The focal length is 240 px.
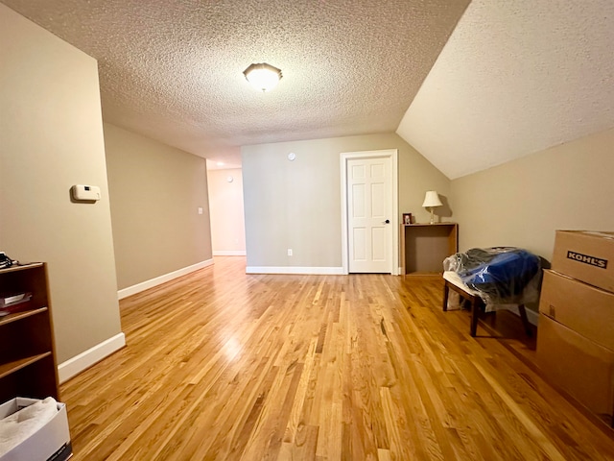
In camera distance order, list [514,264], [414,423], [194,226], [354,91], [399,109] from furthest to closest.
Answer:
1. [194,226]
2. [399,109]
3. [354,91]
4. [514,264]
5. [414,423]

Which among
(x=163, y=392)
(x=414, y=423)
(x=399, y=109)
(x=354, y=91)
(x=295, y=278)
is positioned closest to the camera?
(x=414, y=423)

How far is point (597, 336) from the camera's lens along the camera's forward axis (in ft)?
3.92

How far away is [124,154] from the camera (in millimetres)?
3443

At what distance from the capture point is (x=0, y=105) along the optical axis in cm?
137

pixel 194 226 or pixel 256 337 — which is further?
pixel 194 226

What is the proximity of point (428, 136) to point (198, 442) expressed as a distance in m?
3.73

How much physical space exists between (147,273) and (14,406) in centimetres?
280

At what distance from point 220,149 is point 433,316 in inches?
172

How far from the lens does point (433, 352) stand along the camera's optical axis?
1.82 m

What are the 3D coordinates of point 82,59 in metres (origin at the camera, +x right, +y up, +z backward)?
(-1.67, 1.27, -1.80)

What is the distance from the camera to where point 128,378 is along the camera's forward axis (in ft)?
5.41

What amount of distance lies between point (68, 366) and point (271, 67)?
8.76 ft

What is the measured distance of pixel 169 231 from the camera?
14.0 feet

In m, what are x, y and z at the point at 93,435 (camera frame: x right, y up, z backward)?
(-1.07, -1.02, -1.21)

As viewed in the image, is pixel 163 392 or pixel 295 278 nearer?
pixel 163 392

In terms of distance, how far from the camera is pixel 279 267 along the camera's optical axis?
449 centimetres

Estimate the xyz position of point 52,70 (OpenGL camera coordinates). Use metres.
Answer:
(-1.70, 1.07, -1.62)

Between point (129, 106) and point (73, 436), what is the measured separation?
298cm

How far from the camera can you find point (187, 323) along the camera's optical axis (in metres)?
2.47

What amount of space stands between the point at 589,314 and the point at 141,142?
5014mm

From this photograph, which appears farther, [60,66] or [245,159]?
[245,159]

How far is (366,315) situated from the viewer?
8.30 feet
